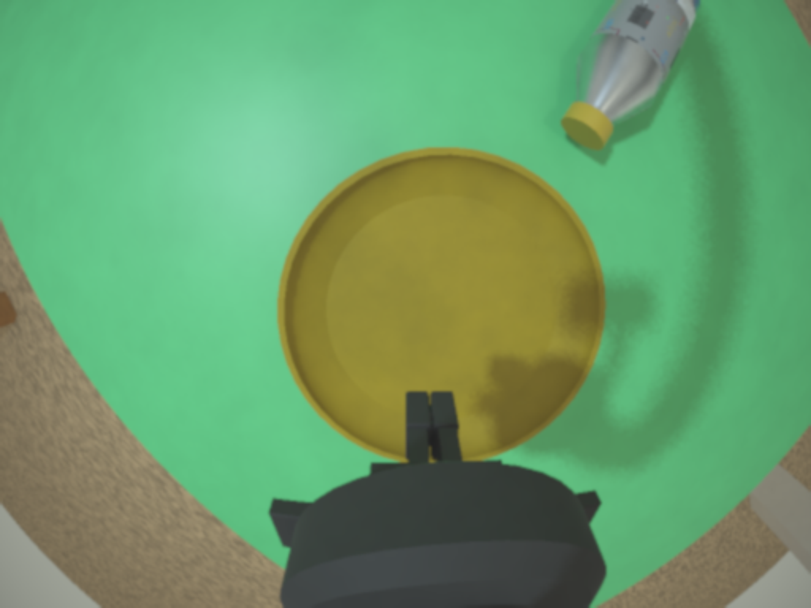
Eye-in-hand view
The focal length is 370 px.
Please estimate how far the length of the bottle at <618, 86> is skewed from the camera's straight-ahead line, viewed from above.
29 deg.
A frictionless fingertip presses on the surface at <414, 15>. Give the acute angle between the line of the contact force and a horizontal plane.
90 deg.
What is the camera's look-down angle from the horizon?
76 deg.
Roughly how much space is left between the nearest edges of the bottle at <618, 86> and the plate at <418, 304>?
3.8 cm.
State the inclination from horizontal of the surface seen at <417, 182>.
31 deg.
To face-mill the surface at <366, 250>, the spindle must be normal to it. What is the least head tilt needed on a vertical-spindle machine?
0 deg.
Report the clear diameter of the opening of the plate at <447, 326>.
20.0 cm.
